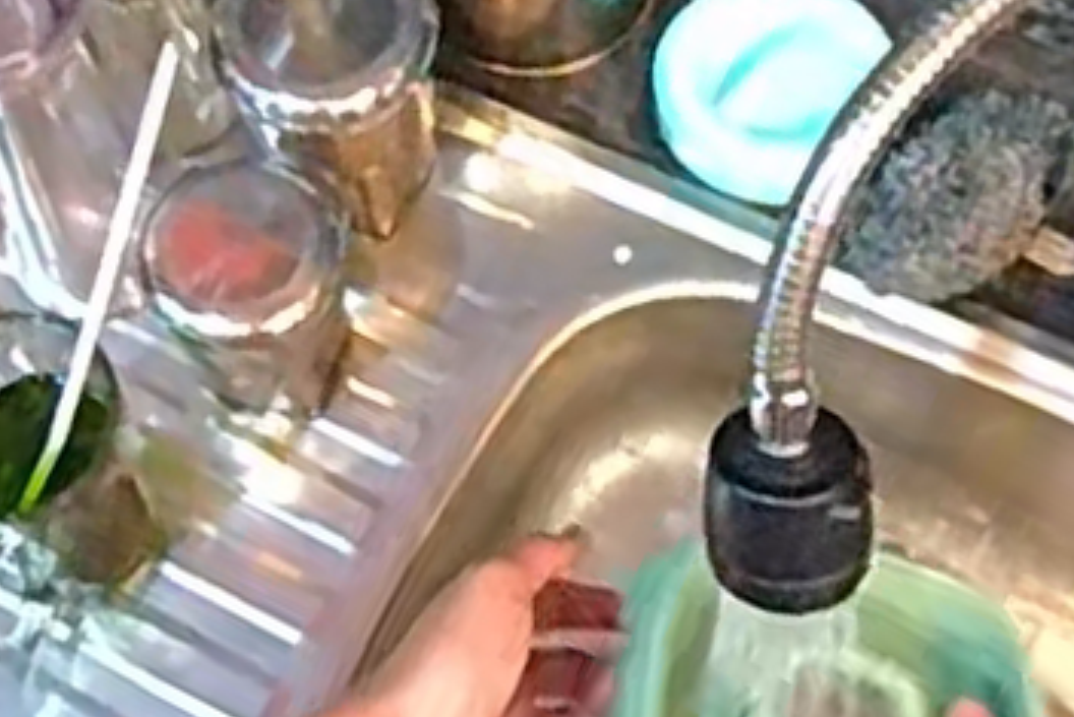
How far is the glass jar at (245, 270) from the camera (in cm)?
67.7
